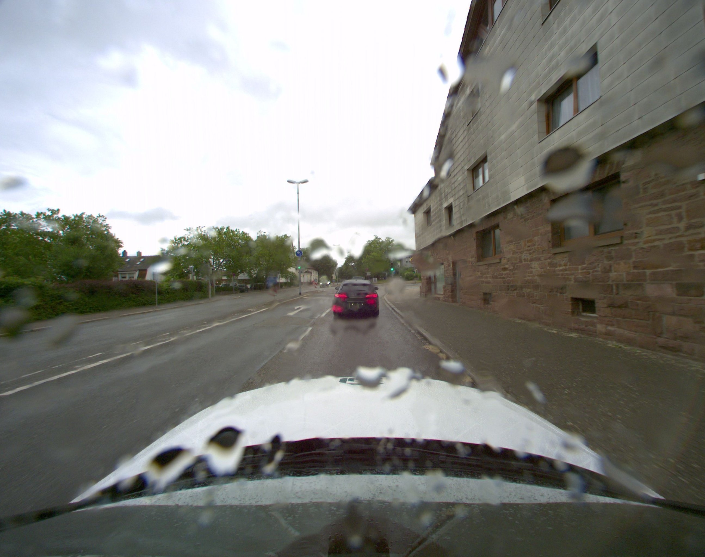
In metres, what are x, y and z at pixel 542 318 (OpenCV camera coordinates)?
(4.85, 1.06, 6.91)

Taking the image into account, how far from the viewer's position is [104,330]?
884cm

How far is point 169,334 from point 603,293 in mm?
10611

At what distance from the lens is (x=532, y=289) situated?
7211mm

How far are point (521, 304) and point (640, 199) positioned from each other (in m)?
3.80

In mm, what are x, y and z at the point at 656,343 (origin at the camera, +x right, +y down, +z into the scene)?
(4894, 1079, 4314)

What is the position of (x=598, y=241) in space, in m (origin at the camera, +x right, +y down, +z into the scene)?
(4.88, -0.71, 5.35)

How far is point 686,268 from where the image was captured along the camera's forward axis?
13.1ft

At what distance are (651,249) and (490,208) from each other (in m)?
4.78

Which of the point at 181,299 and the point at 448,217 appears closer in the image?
the point at 448,217

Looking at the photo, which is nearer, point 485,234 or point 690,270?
point 690,270

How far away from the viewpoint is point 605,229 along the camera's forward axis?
545 cm

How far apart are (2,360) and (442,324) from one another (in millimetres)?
10219

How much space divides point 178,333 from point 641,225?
1067 centimetres

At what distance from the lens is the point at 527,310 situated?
748 centimetres

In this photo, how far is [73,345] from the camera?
656cm

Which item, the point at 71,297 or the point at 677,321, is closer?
the point at 677,321

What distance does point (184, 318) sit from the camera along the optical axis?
11024 millimetres

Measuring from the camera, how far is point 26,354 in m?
5.90

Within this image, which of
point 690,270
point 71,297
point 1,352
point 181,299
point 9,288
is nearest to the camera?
point 690,270

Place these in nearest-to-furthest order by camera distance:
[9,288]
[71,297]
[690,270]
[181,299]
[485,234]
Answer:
[690,270]
[485,234]
[9,288]
[71,297]
[181,299]

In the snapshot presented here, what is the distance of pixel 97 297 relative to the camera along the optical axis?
1511 centimetres

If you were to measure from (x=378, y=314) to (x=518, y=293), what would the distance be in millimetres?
4664
